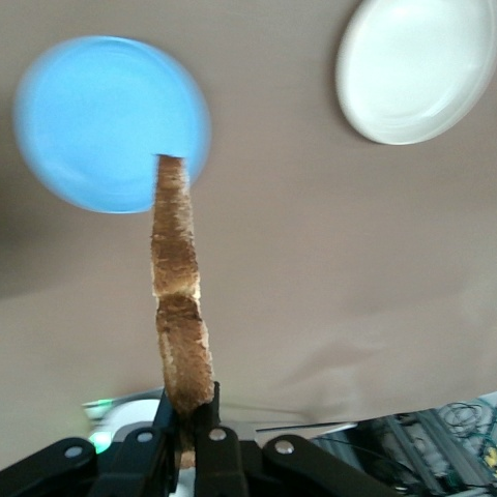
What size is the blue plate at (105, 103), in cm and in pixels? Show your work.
Real size ≈ 22.3 cm
Edges: (16, 124), (209, 124)
Apparent size = 209 - 16 = 193 px
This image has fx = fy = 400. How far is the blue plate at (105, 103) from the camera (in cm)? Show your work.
Distance from the camera = focal length × real size / apparent size = 400 × 22.3 / 193 = 46.2 cm
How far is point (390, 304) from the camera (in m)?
0.71
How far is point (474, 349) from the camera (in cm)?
81.6
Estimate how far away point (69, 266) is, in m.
0.56
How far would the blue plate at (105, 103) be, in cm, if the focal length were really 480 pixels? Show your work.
Distance from the camera = focal length × real size / apparent size = 480 × 22.3 / 193 = 55.5 cm
